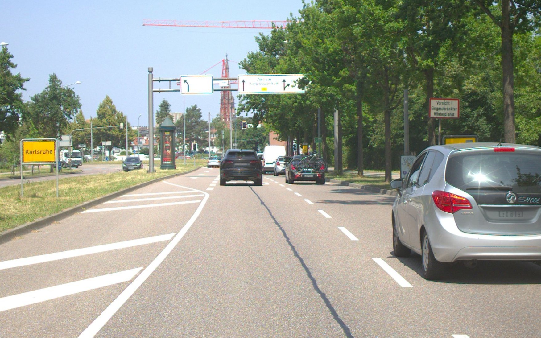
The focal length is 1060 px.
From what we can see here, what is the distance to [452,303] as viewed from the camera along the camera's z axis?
1028 cm

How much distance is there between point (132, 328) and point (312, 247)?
293 inches

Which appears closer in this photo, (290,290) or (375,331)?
(375,331)

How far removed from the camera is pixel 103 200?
27.9m

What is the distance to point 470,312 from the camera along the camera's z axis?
9.82 metres

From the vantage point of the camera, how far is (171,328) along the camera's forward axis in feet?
28.8

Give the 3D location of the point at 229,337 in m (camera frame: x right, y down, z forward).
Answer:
(-0.33, 1.33, 8.43)

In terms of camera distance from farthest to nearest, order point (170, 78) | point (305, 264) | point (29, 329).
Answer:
1. point (170, 78)
2. point (305, 264)
3. point (29, 329)

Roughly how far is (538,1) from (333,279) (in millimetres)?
15546

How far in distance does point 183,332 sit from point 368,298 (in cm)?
255

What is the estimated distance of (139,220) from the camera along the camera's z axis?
21.8 meters

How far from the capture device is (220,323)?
29.4ft

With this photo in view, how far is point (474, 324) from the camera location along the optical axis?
9078 millimetres

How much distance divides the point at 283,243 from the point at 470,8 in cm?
1448

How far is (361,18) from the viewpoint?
116 ft

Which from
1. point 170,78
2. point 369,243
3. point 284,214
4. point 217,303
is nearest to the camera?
point 217,303

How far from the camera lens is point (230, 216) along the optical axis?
2313 cm

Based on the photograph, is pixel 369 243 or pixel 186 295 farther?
pixel 369 243

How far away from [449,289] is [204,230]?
8.45 meters

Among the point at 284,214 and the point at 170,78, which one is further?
the point at 170,78

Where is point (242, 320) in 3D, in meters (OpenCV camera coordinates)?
(-0.24, 1.32, 9.23)

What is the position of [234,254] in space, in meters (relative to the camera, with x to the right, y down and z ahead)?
(-0.50, 1.19, 14.88)

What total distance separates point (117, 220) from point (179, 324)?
1290 cm
